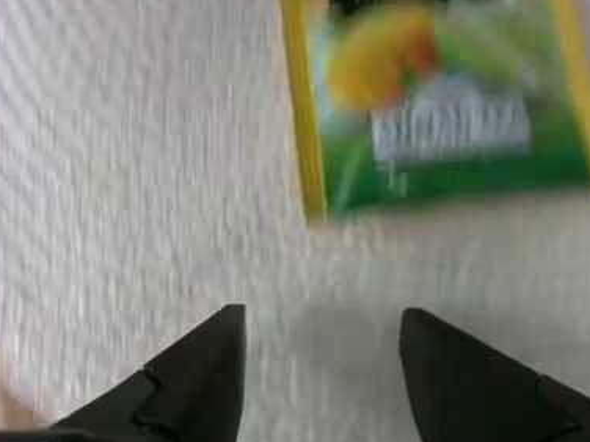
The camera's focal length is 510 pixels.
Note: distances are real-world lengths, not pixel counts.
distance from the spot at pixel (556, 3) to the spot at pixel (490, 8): 1.5 cm
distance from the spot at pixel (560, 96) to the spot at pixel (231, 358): 9.1 cm
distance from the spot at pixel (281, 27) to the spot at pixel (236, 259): 5.8 cm
